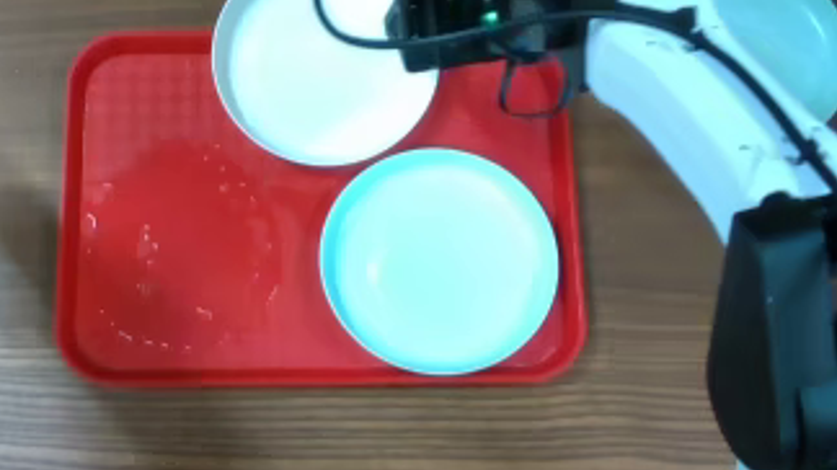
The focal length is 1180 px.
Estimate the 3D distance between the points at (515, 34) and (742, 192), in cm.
29.1
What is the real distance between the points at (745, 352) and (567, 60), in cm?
22.7
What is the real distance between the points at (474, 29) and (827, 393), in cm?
38.8
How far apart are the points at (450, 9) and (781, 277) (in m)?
0.381
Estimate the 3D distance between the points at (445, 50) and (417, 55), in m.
0.028
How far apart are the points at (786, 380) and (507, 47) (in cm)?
36.0
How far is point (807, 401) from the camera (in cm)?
49.7
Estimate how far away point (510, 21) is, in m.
0.762
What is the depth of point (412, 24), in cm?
82.0
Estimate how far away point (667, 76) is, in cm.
57.8
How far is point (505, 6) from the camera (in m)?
0.765
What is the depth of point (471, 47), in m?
0.814
